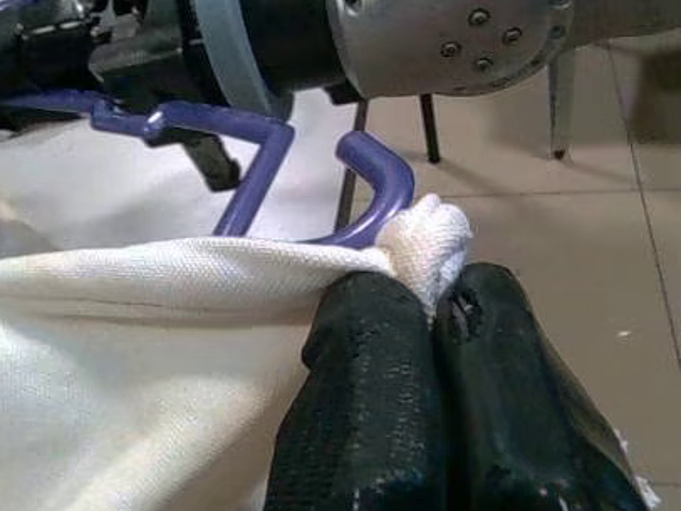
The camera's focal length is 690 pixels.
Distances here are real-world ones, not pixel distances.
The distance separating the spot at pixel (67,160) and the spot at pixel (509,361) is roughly 32.9 cm.
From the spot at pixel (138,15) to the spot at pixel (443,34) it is 8.5 cm.
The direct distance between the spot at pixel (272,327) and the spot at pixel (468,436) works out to 4.2 cm.
